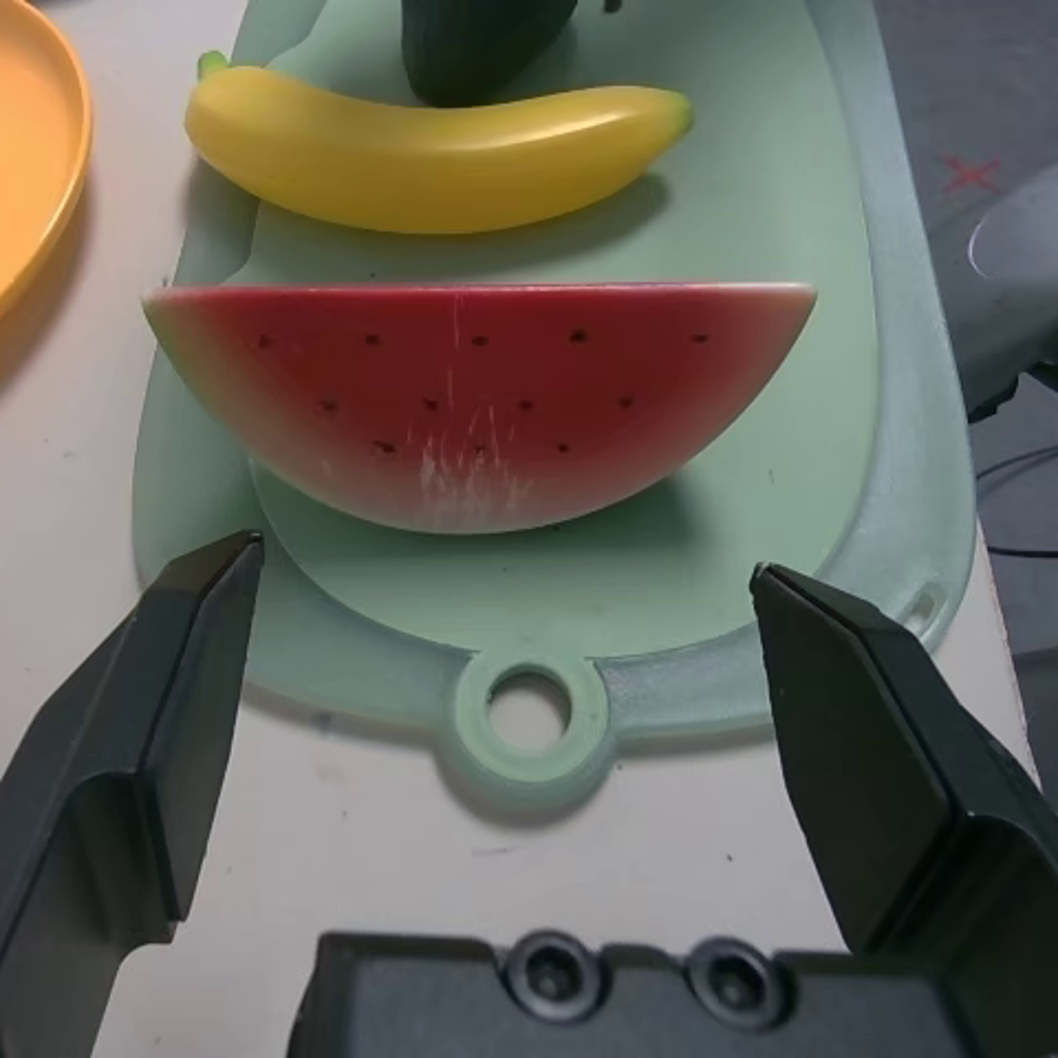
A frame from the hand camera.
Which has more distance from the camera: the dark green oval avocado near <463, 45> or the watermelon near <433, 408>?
The dark green oval avocado.

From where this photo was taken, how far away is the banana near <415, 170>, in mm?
About 240 millimeters.

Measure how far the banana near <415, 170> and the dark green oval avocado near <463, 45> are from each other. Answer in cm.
About 6.0 centimeters.

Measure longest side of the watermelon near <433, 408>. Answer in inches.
About 4.1 inches.

